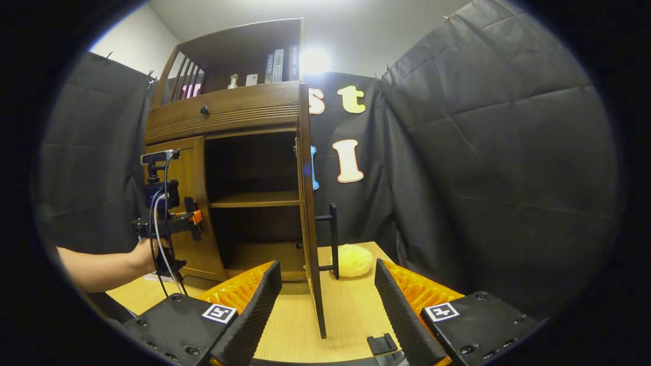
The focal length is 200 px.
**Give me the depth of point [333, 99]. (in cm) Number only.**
131.5

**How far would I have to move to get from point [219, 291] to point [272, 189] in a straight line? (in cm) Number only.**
78.8

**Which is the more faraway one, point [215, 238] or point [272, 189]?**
point [272, 189]

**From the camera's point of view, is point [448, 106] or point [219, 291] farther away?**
point [448, 106]

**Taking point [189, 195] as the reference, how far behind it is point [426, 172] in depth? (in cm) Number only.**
41.4

